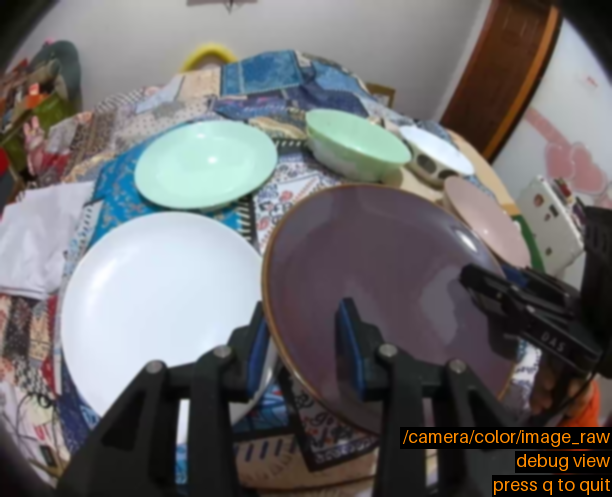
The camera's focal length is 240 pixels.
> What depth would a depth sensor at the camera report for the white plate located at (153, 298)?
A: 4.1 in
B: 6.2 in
B
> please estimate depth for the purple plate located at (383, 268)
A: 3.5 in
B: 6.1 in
B
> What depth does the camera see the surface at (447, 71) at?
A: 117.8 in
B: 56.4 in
B
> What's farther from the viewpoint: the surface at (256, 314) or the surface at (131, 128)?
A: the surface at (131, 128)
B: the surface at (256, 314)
A
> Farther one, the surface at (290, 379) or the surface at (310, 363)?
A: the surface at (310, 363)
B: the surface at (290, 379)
B
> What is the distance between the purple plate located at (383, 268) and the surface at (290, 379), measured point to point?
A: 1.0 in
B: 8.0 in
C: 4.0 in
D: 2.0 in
C
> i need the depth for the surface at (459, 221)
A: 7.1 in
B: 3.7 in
A
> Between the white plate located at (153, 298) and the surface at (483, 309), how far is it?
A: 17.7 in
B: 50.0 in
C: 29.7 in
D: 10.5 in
D
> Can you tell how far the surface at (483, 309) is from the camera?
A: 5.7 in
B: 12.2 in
A
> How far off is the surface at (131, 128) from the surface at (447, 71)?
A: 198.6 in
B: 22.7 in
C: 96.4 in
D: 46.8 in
C
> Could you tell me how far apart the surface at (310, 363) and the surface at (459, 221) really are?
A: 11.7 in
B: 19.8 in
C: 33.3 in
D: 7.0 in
D
